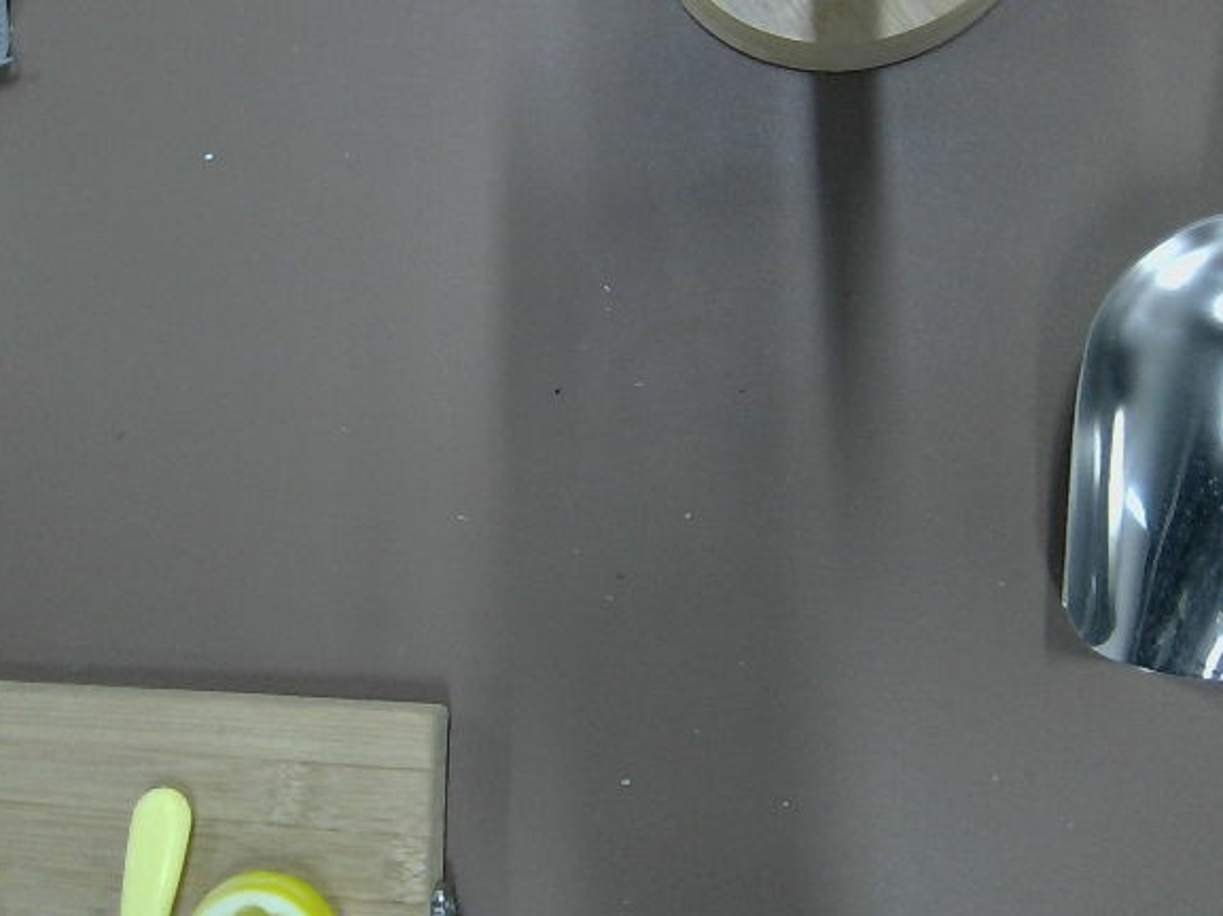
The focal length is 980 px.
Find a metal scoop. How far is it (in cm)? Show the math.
Location: (1173, 518)
Edges: (1170, 238), (1170, 673)
Apparent span = 673 − 238 = 435 px
True span ≈ 13.8 cm
Distance from the camera = focal length × true span / apparent span = 980 × 13.8 / 435 = 31.1 cm
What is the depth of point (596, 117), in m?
0.388
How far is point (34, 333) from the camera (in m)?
0.418
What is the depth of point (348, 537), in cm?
38.0
